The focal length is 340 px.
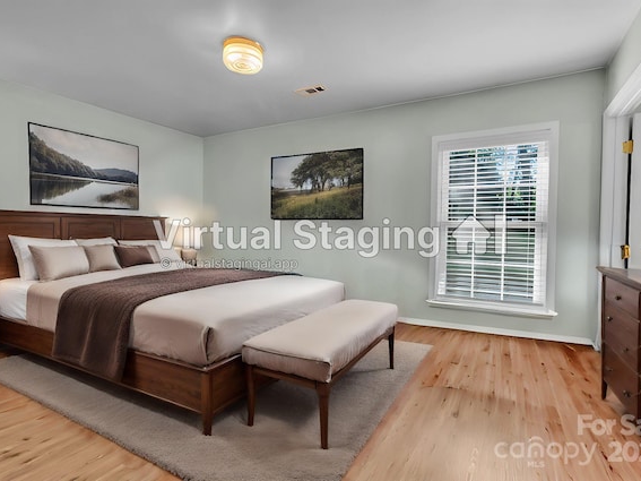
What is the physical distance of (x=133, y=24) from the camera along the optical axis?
99.4 inches

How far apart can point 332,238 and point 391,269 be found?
35.7 inches

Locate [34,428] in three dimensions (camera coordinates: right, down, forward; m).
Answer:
(-1.64, 1.08, 2.02)

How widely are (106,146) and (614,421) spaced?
17.8 feet

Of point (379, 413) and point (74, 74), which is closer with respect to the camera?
point (379, 413)

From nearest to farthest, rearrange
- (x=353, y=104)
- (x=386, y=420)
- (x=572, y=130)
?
1. (x=386, y=420)
2. (x=572, y=130)
3. (x=353, y=104)

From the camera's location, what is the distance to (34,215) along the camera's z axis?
3.62 m

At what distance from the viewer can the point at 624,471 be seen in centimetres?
157

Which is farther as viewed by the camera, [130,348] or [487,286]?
[487,286]

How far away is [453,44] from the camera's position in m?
2.71

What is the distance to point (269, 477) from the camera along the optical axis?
5.18 ft

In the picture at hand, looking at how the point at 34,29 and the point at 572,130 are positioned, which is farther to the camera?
the point at 572,130

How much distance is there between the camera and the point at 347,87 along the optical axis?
3597 mm

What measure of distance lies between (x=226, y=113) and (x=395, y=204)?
2473 millimetres

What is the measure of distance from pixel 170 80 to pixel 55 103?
1.44 meters

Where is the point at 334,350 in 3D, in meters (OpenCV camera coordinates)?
(0.08, 0.59, 1.85)

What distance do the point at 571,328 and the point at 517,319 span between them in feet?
1.54

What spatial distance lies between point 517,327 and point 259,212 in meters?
3.67

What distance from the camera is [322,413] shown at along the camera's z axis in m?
1.76

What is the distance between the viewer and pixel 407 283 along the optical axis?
4.06 meters

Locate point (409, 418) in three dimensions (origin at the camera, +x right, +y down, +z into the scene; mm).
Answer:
(545, 1078, 2060)

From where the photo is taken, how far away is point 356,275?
4408mm

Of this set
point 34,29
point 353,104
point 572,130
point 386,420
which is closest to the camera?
point 386,420
